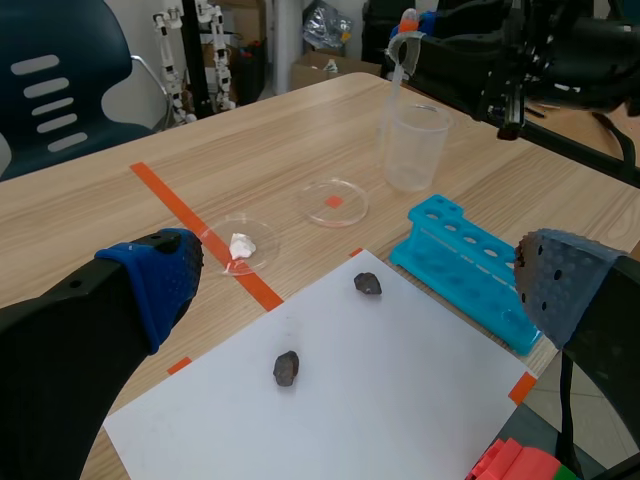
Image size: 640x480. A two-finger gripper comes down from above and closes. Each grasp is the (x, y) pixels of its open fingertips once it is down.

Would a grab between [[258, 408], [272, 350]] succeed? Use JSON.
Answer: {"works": false, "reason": "slips"}

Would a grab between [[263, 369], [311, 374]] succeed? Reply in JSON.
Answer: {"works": true}

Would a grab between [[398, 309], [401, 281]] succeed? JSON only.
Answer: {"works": false, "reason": "misses"}

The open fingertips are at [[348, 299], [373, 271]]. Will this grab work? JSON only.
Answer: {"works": true}

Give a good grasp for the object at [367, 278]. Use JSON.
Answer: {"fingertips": [[367, 270], [367, 307]]}

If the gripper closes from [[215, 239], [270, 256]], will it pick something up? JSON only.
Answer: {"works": true}

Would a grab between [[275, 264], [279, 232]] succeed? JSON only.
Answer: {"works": false, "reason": "misses"}

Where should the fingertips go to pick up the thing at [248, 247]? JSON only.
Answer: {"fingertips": [[221, 246], [263, 249]]}

